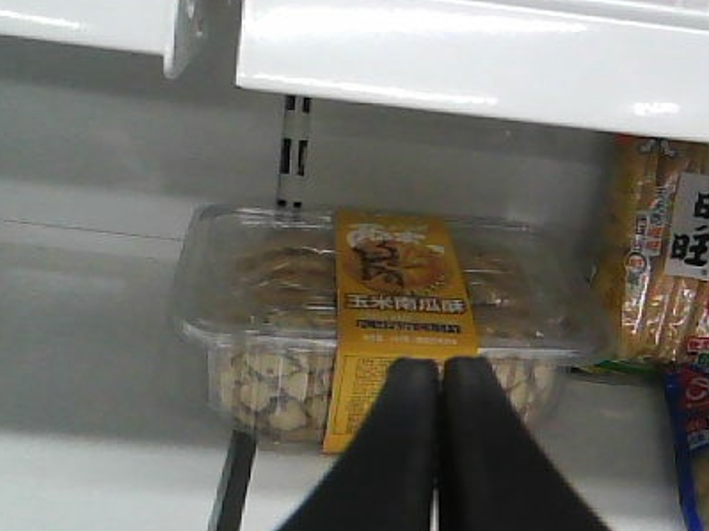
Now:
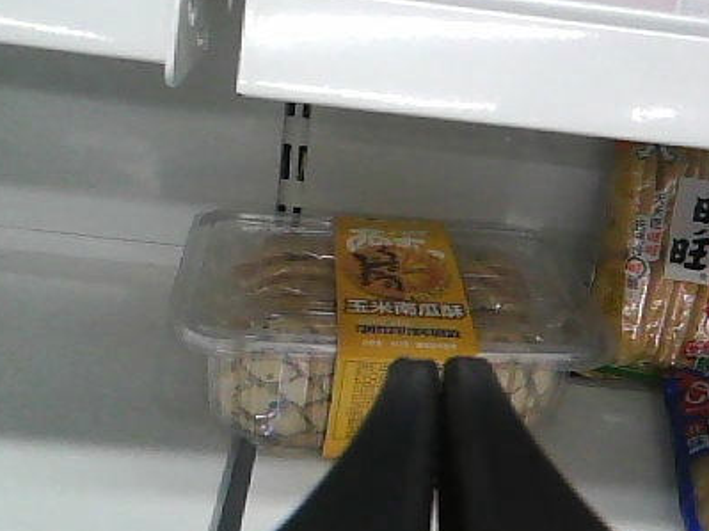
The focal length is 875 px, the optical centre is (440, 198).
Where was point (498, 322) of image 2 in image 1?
[498, 317]
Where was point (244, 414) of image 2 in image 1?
[244, 409]
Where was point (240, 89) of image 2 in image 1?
[240, 82]
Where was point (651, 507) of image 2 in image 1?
[651, 503]
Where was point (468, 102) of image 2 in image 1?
[468, 95]
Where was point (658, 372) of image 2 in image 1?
[658, 367]
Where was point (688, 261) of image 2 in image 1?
[689, 257]
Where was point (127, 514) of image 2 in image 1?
[126, 508]
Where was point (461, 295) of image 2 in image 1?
[461, 290]
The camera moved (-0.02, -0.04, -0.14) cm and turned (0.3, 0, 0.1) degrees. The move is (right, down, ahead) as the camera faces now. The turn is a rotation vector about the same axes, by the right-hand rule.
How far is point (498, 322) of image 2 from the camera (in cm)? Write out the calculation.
In image 1: (498, 317)
Lens distortion: small
With the camera's turn undone = (498, 317) rotated by (-0.3, 0, -0.1) degrees = (498, 322)
Parallax in x = 498 − 498 = 0 px, too small to triangulate
Estimated depth ≈ 47.8 cm
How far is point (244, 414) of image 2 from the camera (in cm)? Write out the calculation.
In image 1: (244, 409)
Lens distortion: small
With the camera's turn undone = (244, 409) rotated by (-0.3, 0, -0.1) degrees = (244, 414)
Parallax in x = 244 − 244 = 0 px, too small to triangulate
Estimated depth ≈ 47.2 cm
